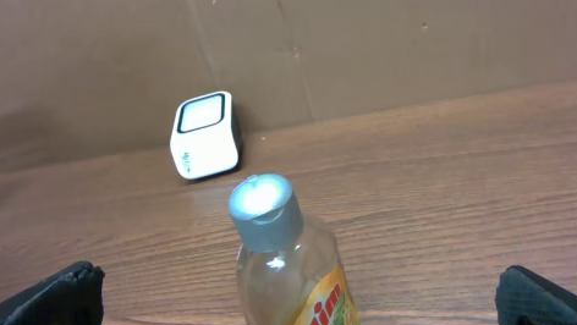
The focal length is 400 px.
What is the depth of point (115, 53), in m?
0.672
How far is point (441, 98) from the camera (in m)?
0.593
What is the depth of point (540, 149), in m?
0.424
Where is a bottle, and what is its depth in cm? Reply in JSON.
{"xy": [294, 291], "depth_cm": 18.6}
